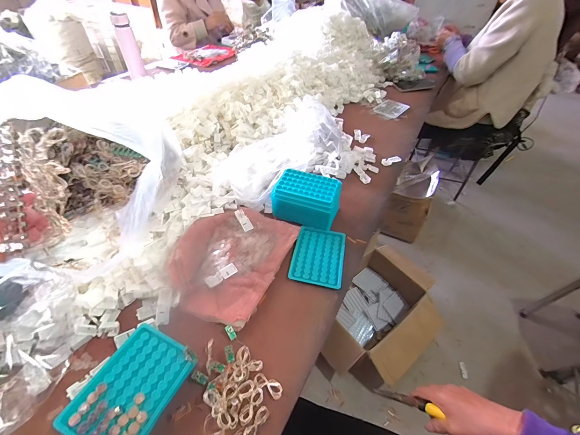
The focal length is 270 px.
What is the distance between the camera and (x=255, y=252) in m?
0.515

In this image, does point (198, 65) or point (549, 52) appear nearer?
point (549, 52)

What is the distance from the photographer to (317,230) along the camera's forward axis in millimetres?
565

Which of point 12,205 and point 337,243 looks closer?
point 12,205

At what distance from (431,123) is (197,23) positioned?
4.862ft

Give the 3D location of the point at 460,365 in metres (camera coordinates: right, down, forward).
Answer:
(0.685, 0.597, 1.084)

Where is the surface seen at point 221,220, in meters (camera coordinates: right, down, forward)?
(-0.140, 0.006, 0.553)

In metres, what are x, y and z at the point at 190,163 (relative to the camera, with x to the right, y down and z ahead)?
(-0.246, -0.135, 0.666)

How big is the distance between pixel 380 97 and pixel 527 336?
130.2 centimetres

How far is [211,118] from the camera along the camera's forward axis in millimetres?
748

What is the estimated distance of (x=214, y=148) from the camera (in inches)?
29.93

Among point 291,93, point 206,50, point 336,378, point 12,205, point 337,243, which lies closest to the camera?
point 12,205

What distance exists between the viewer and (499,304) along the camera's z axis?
134.4cm

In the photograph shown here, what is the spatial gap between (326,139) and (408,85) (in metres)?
0.825

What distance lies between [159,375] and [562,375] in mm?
1483

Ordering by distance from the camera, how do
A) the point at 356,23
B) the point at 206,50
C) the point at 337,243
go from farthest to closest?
the point at 206,50, the point at 356,23, the point at 337,243

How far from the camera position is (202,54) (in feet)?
4.465

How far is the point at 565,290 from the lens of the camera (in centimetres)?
107.8

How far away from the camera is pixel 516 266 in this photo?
4.657ft

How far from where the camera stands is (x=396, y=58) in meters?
1.113

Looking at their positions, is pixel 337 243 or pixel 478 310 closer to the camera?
pixel 337 243

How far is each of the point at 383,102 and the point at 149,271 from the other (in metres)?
0.988

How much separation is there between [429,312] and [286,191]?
91.4 centimetres
